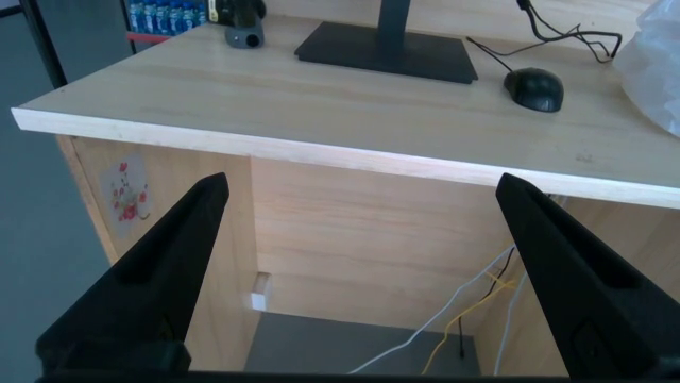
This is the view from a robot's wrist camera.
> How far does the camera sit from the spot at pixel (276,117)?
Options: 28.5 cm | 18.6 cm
28.5 cm
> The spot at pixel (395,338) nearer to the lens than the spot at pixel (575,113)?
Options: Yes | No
No
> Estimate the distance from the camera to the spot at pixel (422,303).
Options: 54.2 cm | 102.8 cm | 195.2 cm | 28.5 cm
102.8 cm
